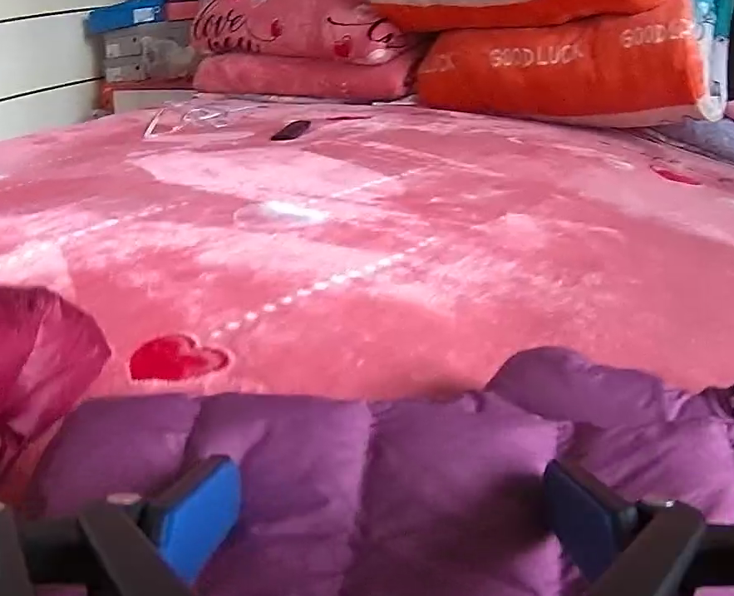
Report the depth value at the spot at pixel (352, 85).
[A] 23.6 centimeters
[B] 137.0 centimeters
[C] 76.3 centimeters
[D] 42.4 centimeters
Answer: B
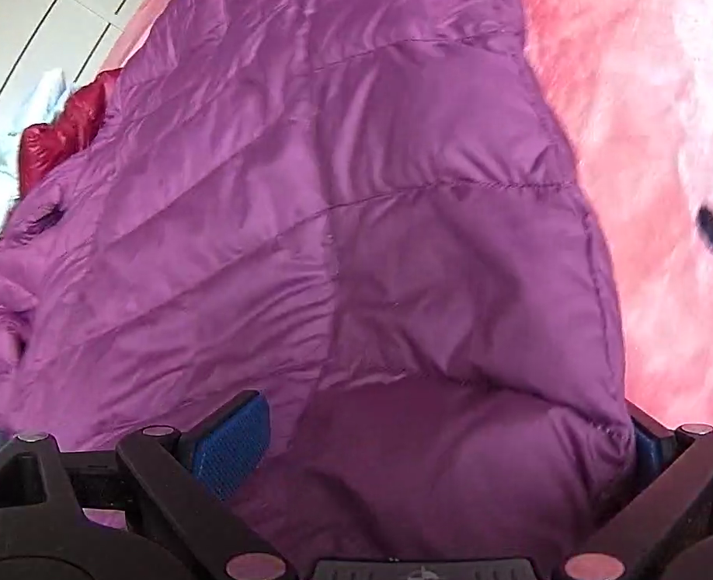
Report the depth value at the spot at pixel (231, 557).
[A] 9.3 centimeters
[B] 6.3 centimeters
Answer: B
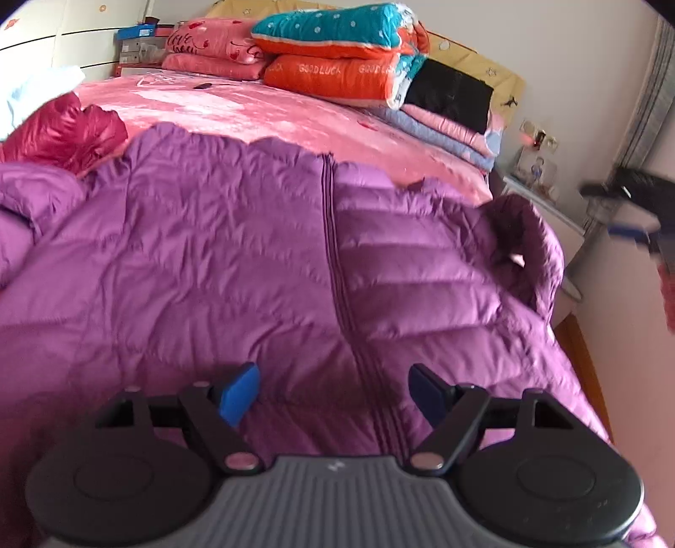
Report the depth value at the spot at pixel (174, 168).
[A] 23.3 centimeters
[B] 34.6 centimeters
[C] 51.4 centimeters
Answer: A
